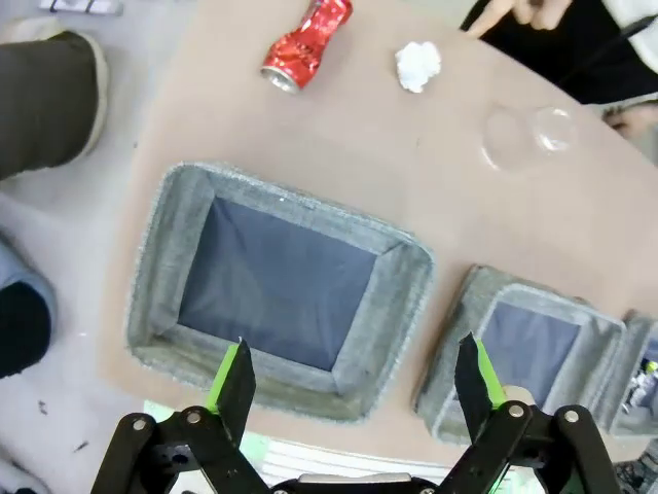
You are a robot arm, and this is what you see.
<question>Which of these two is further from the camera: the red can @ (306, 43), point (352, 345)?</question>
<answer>point (352, 345)</answer>
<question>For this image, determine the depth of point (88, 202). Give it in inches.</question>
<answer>46.0 inches</answer>
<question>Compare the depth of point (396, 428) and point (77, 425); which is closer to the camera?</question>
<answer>point (396, 428)</answer>
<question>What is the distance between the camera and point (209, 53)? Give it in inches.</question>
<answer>15.1 inches</answer>
